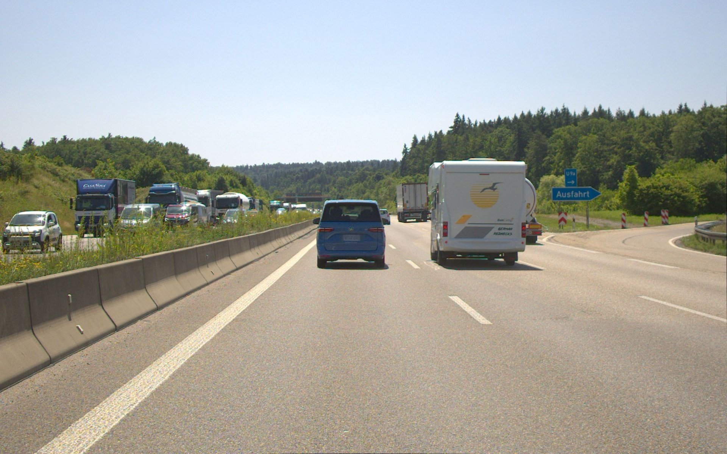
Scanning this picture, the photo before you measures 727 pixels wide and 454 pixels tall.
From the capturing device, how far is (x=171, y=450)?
8313 mm

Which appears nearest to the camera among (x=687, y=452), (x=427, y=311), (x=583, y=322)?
(x=687, y=452)

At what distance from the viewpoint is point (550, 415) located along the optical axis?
9727mm

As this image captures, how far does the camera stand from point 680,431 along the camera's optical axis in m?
9.02

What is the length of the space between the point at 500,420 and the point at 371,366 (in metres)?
3.33

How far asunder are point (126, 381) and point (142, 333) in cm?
442

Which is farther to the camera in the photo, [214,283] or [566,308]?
[214,283]

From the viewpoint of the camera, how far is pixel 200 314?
19.1 metres

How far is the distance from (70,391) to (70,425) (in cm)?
185

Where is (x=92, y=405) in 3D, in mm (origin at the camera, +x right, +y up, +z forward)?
(-2115, -1427, 10200)

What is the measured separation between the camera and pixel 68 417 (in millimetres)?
9624

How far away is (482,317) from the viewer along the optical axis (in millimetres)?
18686

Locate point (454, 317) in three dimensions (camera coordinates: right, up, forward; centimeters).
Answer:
(136, -136, 1874)

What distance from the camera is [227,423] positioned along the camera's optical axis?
934cm

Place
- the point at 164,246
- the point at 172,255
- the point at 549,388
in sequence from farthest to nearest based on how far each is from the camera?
the point at 164,246
the point at 172,255
the point at 549,388

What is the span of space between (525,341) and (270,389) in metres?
5.00

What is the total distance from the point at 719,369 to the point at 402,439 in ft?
16.9

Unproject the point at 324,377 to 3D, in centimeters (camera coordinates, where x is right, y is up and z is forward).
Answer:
(-34, -142, 1192)

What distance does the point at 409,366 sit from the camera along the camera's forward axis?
1280 cm

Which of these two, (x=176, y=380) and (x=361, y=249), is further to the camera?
(x=361, y=249)

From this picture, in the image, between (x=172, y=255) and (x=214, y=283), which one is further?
(x=214, y=283)

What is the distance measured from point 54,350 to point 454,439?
5.36m

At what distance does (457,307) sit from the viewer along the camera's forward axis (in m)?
20.8
